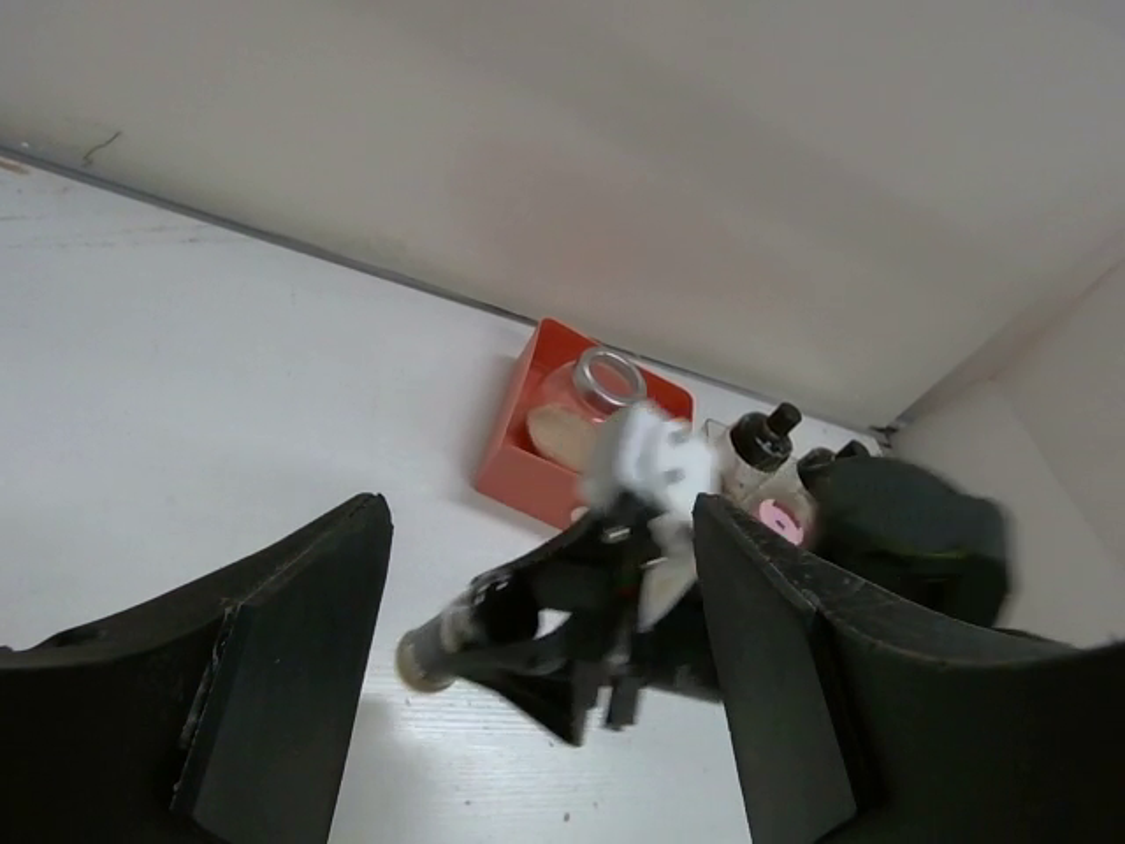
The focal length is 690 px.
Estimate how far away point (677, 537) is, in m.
0.241
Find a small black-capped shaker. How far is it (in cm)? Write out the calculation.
Location: (756, 447)
Opposite edges: (731, 426), (779, 467)
Size in the image = sqrt((779 - 731)^2 + (467 - 426)^2) = 63 px
Physical size ≈ 5.9 cm
Depth = focal length * physical size / size in the image = 690 * 5.9 / 63 = 64.6 cm
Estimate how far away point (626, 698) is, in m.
0.298
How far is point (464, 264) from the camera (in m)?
0.731
